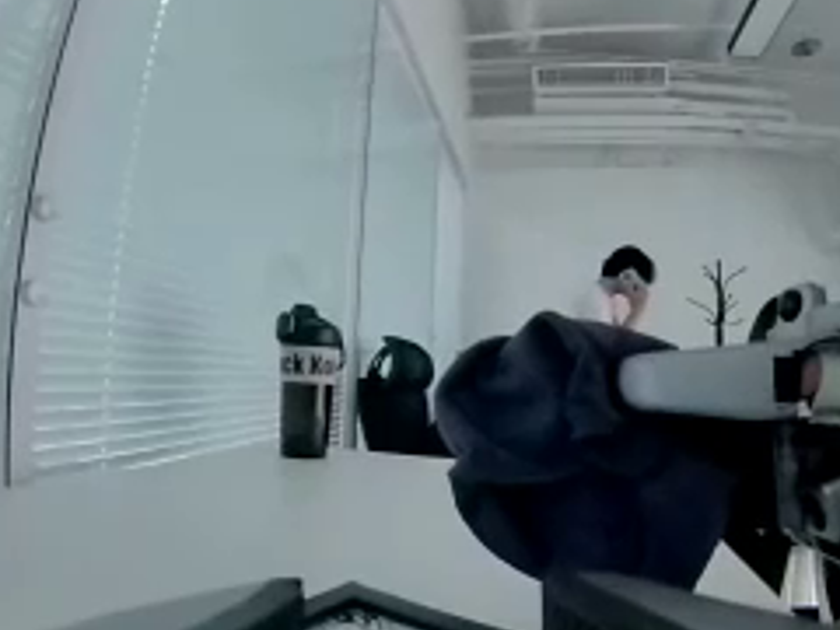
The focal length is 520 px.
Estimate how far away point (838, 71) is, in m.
2.915
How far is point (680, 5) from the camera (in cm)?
282.8
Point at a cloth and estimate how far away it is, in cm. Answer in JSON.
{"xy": [565, 481], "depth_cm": 21.8}
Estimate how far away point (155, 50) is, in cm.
71.0
